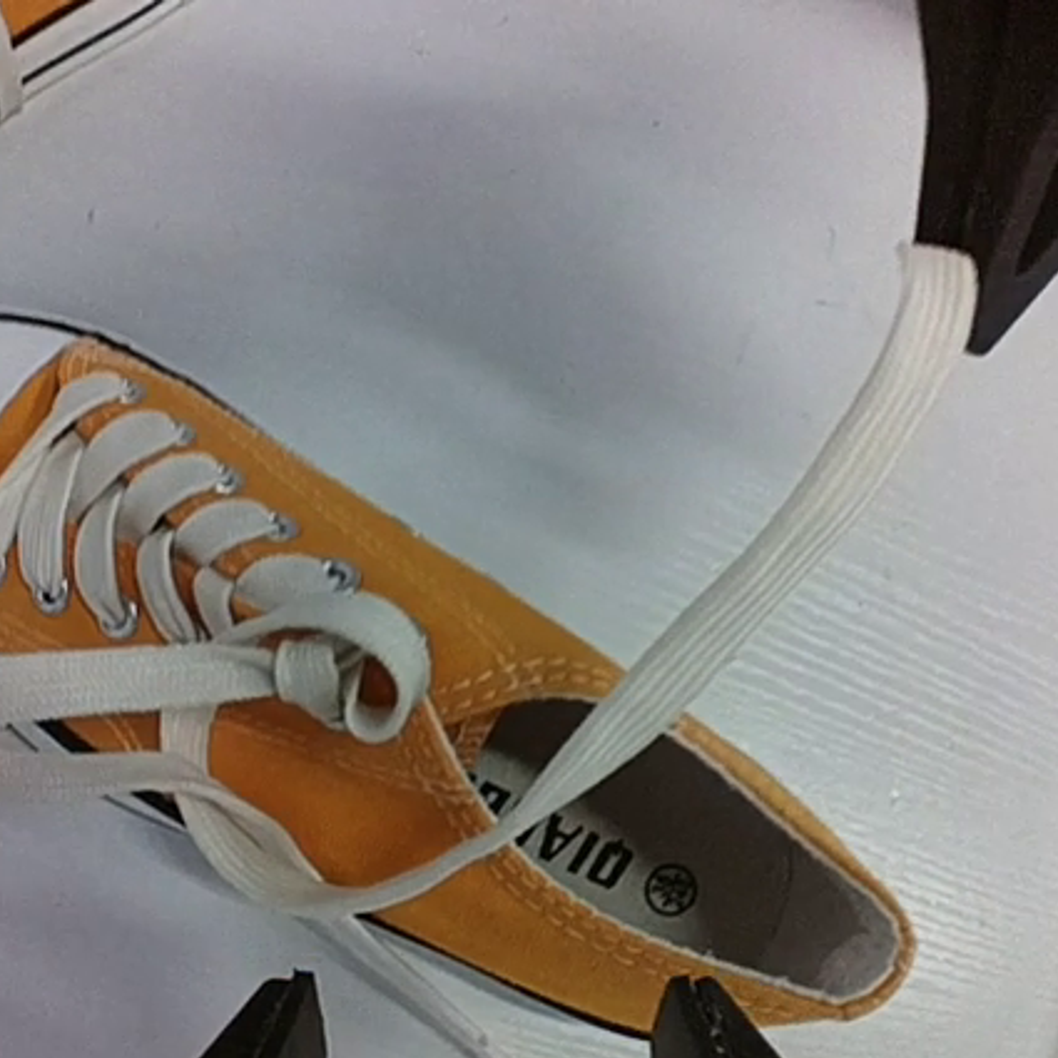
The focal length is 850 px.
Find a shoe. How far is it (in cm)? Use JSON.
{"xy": [41, 434], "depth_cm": 15.1}
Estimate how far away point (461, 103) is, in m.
0.264
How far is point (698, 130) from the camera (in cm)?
27.6
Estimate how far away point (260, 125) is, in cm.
24.9
